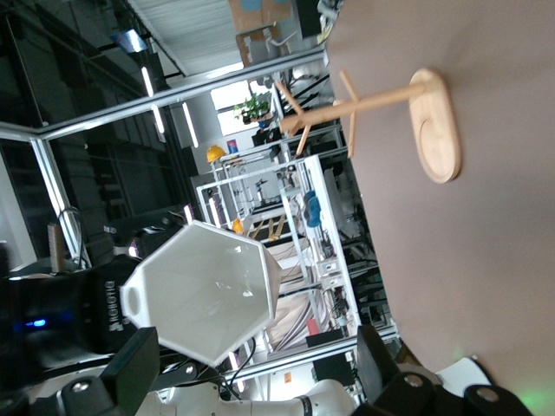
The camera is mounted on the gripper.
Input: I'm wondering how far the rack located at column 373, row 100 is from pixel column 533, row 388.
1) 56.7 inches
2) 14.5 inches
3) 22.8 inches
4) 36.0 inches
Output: 3
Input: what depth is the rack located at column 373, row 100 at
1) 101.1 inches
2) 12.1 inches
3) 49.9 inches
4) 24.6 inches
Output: 4
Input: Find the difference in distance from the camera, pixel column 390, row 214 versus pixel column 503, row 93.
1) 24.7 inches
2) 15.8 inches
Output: 1
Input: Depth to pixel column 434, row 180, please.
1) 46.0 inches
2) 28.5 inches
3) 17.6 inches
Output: 2
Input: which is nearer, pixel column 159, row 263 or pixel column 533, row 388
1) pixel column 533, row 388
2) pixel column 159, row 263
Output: 2
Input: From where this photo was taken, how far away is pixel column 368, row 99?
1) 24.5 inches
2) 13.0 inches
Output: 1
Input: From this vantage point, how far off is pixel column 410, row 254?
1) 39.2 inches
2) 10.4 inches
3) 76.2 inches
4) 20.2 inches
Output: 1
